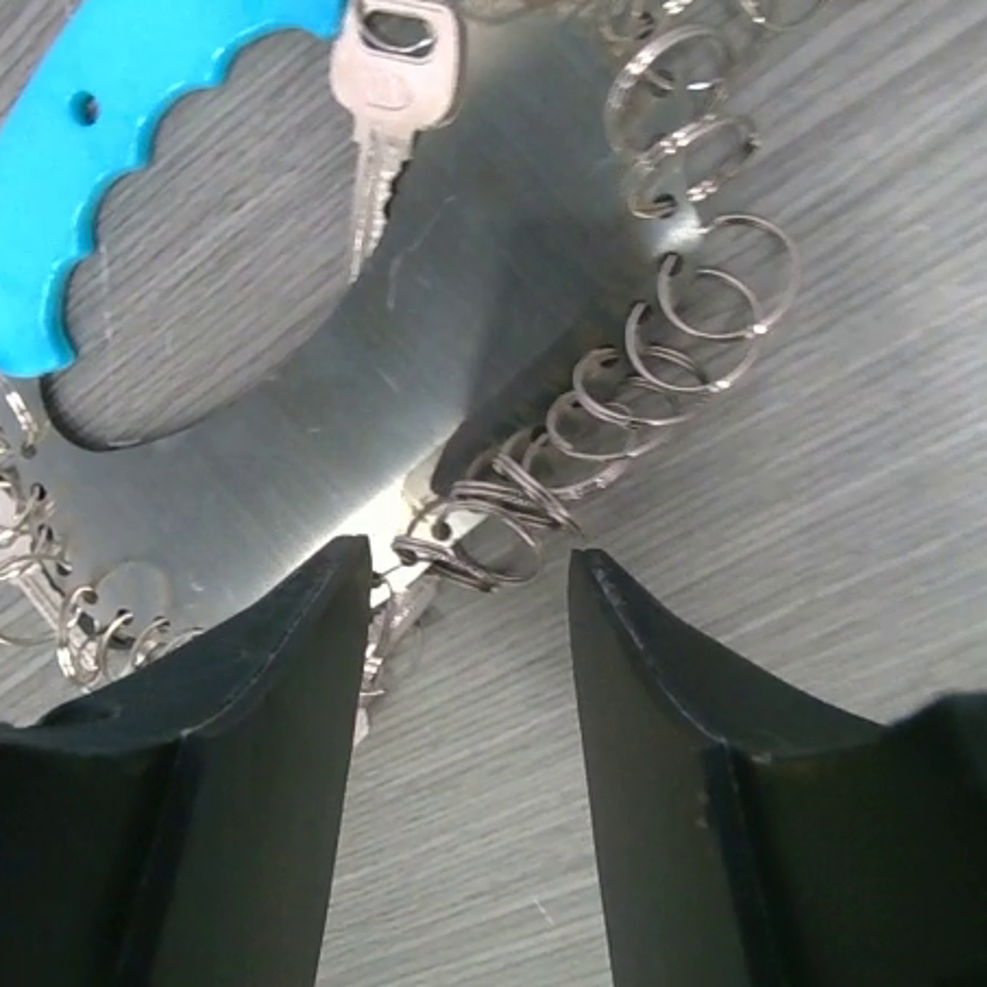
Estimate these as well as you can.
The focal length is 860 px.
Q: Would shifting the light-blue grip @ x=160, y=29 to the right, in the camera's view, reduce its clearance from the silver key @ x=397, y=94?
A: yes
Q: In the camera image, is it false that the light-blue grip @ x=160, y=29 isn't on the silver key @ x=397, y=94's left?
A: yes
